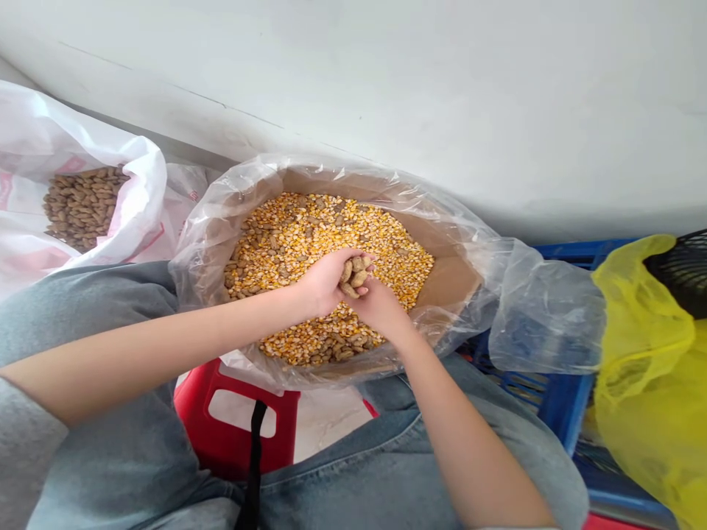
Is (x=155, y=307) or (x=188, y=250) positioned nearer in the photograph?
(x=155, y=307)

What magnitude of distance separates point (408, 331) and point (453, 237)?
0.29m

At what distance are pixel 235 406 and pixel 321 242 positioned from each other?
2.047 ft

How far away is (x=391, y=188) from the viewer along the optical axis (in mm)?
430

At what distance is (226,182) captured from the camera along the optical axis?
1.007 ft

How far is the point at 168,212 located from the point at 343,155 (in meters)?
0.41

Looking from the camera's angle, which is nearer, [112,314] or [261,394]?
[112,314]

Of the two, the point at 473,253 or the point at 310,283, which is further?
the point at 473,253

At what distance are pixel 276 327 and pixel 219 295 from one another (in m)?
0.21

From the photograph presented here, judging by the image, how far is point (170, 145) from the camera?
0.47 metres

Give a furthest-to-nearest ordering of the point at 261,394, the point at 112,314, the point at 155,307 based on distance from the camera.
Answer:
1. the point at 261,394
2. the point at 155,307
3. the point at 112,314

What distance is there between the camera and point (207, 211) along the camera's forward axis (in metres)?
0.28

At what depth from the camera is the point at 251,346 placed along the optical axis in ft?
1.14

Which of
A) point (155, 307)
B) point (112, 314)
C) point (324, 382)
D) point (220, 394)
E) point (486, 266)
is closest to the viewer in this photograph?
point (112, 314)

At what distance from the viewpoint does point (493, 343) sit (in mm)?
385

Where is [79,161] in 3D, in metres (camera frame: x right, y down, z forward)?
(-0.552, -0.284, 0.356)

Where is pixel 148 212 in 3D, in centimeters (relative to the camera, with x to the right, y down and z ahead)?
(-28.5, -10.0, 26.9)

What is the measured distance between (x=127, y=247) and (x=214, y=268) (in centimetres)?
13.0

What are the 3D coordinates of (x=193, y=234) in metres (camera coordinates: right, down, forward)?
(-0.228, -0.059, 0.291)

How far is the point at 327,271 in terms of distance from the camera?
22.1cm

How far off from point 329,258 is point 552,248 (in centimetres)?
46.4

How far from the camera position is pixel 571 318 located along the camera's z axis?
0.40 meters

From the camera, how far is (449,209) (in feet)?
1.44
